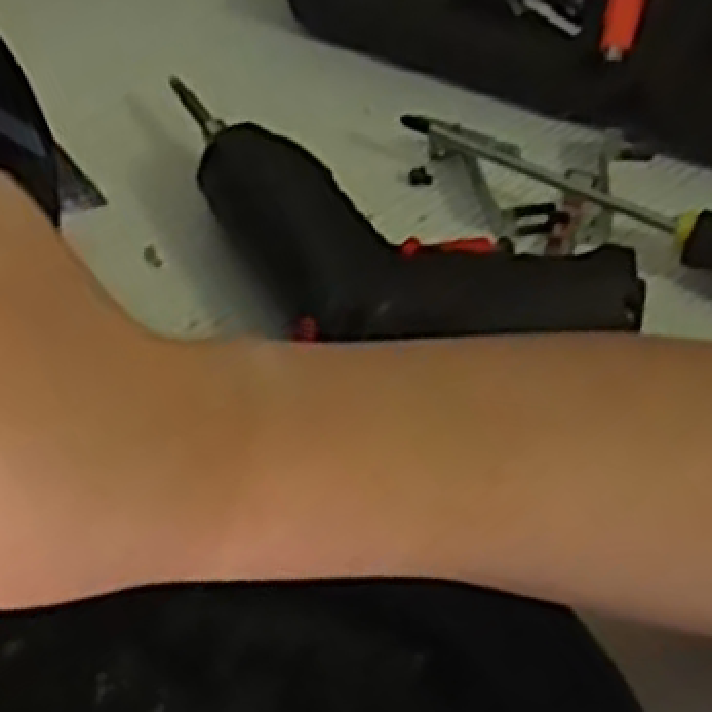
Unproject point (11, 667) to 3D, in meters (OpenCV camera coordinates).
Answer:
(-0.092, 0.083, 0.361)

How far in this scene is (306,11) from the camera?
1.875ft

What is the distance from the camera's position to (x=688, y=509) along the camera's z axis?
0.301 m

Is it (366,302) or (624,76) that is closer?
(366,302)

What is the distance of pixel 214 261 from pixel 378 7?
16.7cm

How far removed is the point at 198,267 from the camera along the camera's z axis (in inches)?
18.98

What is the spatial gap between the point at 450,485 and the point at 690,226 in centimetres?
22.8

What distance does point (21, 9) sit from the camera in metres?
0.594

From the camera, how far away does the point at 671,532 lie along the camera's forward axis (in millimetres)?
303

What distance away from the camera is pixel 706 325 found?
1.583 ft

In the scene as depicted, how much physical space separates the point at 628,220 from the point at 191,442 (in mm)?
275

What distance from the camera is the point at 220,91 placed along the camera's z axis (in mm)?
555

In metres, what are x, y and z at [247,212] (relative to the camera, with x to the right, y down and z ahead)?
(-0.039, -0.052, 0.462)

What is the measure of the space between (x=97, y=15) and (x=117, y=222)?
0.482ft

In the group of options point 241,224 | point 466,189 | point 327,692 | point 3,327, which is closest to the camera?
point 3,327

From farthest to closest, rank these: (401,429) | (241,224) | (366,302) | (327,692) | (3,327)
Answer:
(241,224) > (366,302) > (327,692) > (401,429) > (3,327)

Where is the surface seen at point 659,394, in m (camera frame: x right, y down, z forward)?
(0.075, 0.010, 0.309)

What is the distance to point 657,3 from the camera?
1.868 ft

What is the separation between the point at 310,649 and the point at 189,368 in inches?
5.26

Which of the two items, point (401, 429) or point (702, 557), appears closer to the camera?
point (401, 429)

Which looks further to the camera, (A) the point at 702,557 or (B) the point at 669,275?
(B) the point at 669,275

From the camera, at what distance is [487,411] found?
28.8cm

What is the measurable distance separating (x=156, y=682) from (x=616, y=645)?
0.129 metres
